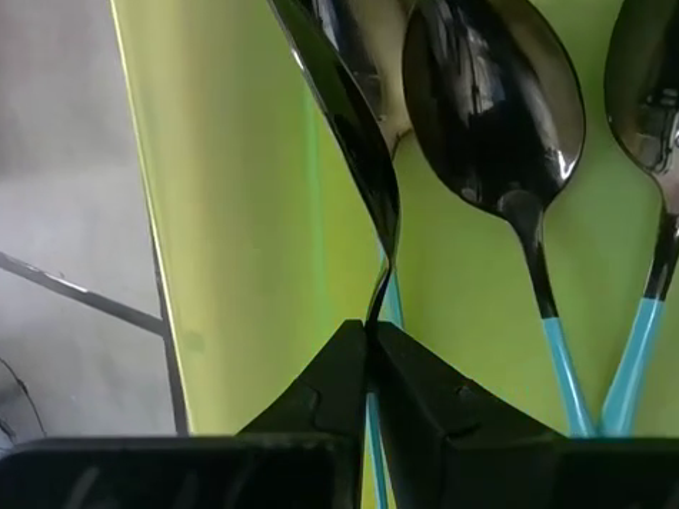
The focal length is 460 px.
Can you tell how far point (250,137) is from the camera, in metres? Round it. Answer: 0.14 m
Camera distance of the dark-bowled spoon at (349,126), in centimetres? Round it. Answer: 9 cm
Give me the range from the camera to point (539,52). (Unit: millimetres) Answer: 111 mm
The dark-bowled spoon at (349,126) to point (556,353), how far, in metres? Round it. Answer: 0.09 m
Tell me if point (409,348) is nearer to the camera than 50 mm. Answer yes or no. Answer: no
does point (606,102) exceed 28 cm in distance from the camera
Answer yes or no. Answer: no
